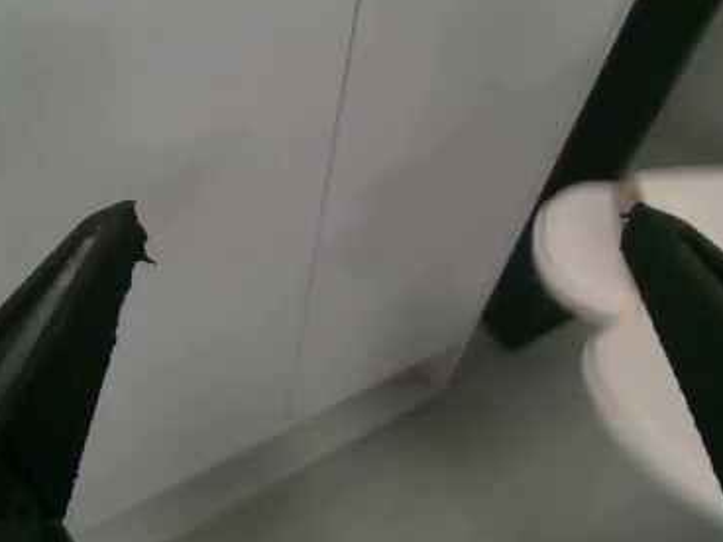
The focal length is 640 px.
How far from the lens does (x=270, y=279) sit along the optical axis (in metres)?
0.352

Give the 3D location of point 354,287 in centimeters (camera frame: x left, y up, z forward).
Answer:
(0.6, -1.0, 40.9)

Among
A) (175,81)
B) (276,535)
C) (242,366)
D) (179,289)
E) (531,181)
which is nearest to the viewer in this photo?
(175,81)

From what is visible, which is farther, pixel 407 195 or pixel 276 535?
pixel 276 535

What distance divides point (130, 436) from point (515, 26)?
0.320m

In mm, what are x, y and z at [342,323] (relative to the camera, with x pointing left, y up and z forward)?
(13, -34, 422)

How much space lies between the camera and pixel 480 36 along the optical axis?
360 mm

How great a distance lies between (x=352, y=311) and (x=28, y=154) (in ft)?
0.777

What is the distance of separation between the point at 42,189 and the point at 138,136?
42 mm

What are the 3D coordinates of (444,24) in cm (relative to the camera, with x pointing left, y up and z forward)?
(-4.3, 13.0, 33.6)

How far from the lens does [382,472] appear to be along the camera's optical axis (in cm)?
73.4

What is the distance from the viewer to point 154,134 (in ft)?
0.840

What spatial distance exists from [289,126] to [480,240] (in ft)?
0.716

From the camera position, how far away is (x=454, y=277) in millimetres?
484

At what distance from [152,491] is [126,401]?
0.294 ft

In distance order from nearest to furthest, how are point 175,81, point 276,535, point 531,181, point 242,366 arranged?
point 175,81 < point 242,366 < point 531,181 < point 276,535

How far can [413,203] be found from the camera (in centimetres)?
40.1

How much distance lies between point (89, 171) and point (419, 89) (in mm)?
182

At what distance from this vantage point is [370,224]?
38.4 centimetres

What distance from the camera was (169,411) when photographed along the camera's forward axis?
14.10 inches

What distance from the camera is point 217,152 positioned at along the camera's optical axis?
0.282 m

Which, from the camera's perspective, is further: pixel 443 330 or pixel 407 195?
pixel 443 330
